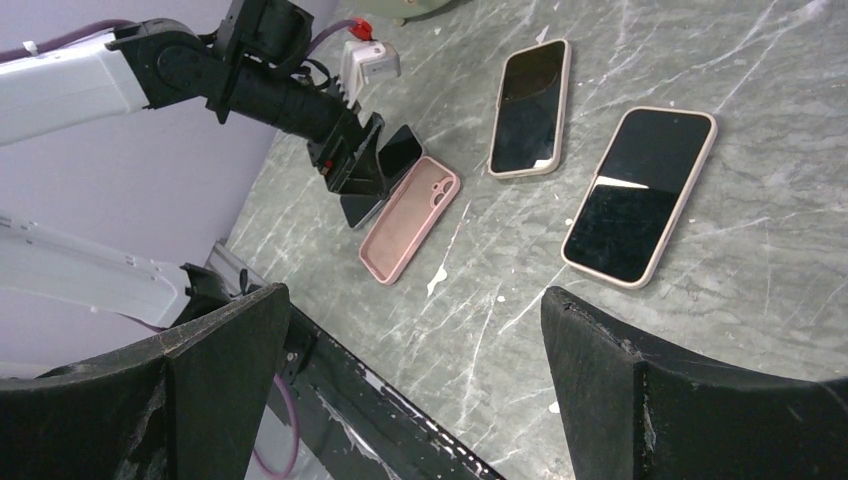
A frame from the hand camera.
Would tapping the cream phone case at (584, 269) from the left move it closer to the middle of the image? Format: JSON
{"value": "no"}
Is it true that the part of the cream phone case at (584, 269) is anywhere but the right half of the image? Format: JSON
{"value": "no"}
